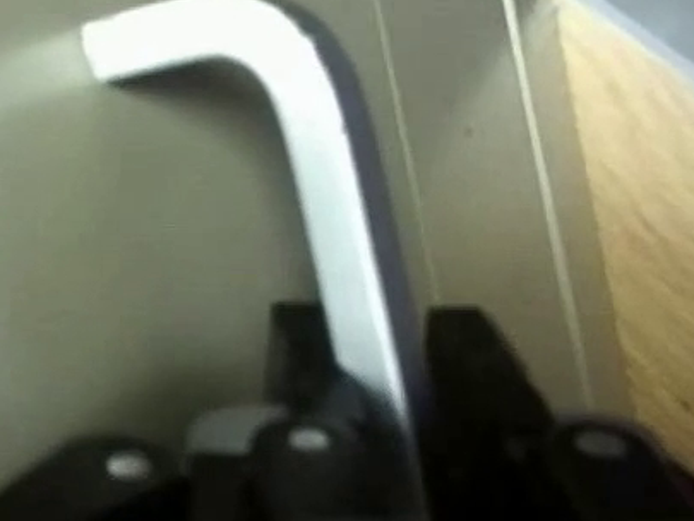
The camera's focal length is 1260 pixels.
Operator: Is point <477, 443> in front of point <588, 0>, as seen from the camera?
Robot: Yes.
Operator: Is point <424, 175> in front of point <125, 359>, as seen from the camera?
Robot: No.
Operator: Is point <418, 263> in front of point <221, 489>, as seen from the camera?
Robot: No.
Operator: From this vantage point, how far off is point <21, 506>? Tell me briefly.
Robot: It's 11 centimeters away.
Operator: I want to know how far point <125, 359> is from point <21, 506>. Tell me briefly.
Robot: Looks like 5 centimeters.
Operator: Roughly how far is point <477, 443> from point <588, 0> in the actual scene? Tell me briefly.
Robot: Just about 24 centimeters.
